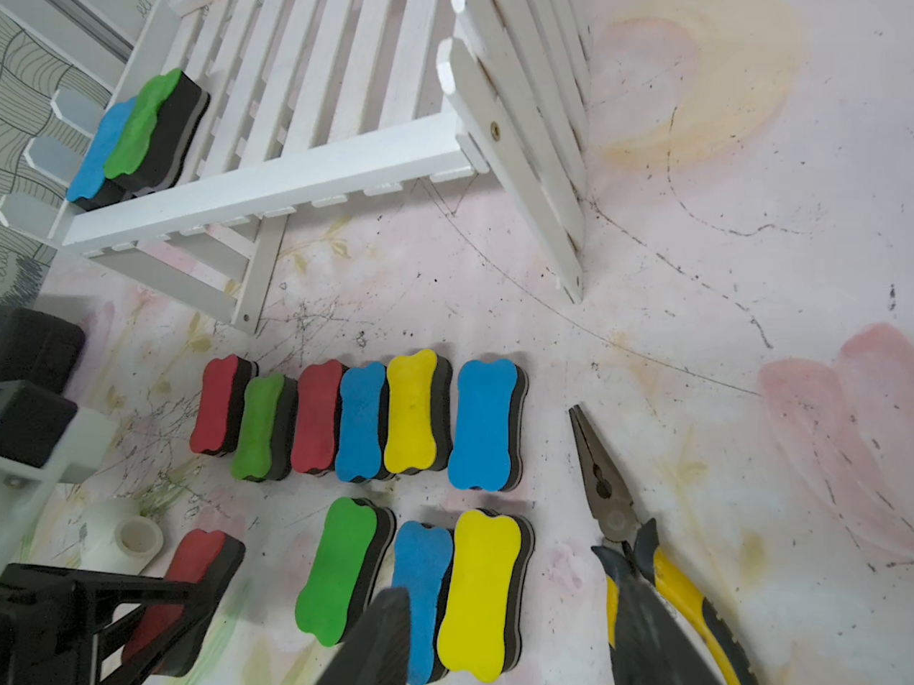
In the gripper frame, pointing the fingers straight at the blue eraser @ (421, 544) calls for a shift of 5.0 cm to the left and 12.9 cm down.
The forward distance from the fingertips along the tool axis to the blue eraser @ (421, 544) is 12.9 cm.
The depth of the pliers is 23.3 cm.
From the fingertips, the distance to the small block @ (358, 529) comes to 21.9 cm.
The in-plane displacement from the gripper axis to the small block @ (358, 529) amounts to 9.0 cm to the left and 13.6 cm down.
